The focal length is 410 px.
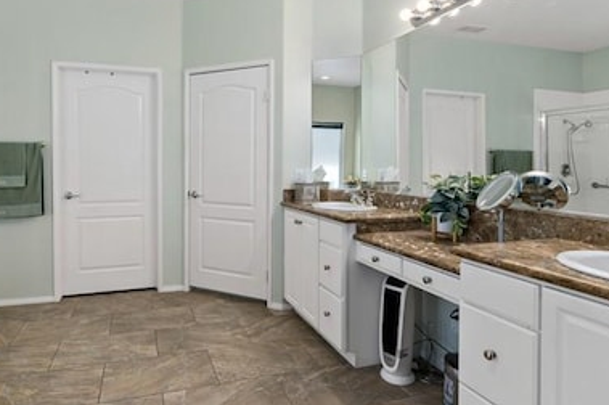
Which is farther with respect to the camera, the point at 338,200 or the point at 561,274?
the point at 338,200

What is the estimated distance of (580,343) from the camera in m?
1.21

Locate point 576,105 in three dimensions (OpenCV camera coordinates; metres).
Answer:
(1.06, -0.40, 1.74)

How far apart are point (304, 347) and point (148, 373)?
0.93m

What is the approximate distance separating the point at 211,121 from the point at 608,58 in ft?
8.67

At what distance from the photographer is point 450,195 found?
2120 millimetres

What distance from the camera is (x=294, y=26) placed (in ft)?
10.3

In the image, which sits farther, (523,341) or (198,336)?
(198,336)

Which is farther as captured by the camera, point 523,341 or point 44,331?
point 44,331

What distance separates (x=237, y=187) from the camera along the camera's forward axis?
3.41 metres

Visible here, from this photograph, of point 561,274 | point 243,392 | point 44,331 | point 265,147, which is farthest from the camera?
point 265,147

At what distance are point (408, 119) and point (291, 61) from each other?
1126 millimetres

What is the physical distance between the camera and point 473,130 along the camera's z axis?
2146 millimetres

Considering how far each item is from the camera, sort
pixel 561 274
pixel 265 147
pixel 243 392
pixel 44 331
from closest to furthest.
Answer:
pixel 561 274 → pixel 243 392 → pixel 44 331 → pixel 265 147

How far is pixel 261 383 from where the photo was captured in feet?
7.36

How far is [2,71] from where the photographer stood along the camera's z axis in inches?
114

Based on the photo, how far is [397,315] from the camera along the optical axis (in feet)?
7.40

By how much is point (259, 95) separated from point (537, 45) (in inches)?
77.5

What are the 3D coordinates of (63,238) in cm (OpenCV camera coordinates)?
(-201, 29, 328)

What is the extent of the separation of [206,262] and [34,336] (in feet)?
4.48

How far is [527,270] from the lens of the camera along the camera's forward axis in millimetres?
1298

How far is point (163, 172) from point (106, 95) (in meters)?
0.81

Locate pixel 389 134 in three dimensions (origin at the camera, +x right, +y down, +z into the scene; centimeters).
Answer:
(54, -46, 277)
